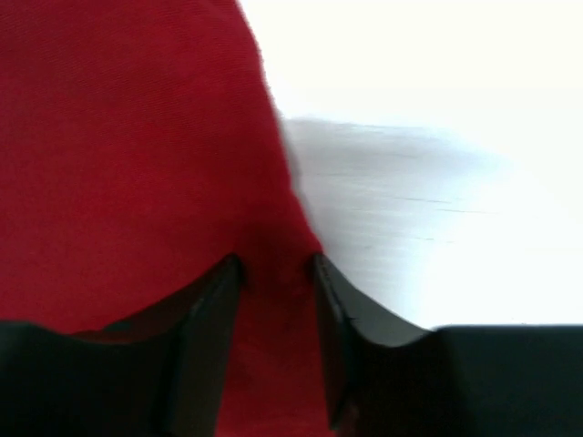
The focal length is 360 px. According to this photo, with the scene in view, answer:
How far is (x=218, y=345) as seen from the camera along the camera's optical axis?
10.4 centimetres

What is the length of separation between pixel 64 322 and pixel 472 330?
0.567ft

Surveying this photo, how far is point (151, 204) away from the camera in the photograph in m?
0.139

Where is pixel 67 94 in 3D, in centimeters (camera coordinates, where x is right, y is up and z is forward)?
(-8.1, 4.7, 12.8)

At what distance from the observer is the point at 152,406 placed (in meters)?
0.062

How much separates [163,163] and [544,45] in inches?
5.58

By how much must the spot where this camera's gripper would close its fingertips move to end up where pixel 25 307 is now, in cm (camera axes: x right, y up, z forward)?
(-11.1, -2.0, 0.5)

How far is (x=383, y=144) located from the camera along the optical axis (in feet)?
0.434

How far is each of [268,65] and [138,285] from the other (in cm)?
10.3

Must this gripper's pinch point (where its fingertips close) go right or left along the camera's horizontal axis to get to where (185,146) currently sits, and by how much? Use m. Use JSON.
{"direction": "left", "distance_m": 0.033}

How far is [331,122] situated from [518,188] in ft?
0.253

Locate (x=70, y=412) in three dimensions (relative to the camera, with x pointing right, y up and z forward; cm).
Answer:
(-2.6, -2.2, 4.1)

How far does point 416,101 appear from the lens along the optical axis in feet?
0.419

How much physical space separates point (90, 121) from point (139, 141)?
0.063 ft

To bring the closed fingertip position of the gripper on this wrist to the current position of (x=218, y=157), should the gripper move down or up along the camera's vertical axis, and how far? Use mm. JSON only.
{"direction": "up", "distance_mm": 41}

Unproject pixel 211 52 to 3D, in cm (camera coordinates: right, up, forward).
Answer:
(-2.8, 6.0, 12.3)

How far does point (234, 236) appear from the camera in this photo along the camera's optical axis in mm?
142

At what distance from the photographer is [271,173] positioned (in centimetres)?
13.4

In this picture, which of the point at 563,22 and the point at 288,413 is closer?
the point at 563,22

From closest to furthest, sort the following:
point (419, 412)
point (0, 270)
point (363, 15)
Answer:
1. point (419, 412)
2. point (363, 15)
3. point (0, 270)

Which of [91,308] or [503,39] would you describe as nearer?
[503,39]

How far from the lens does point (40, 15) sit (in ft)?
0.394

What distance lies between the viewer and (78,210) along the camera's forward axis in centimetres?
14.1

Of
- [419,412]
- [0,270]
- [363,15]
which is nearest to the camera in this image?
[419,412]

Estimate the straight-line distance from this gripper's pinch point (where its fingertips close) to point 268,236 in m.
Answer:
0.015

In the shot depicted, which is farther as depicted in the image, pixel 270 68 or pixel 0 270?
pixel 0 270
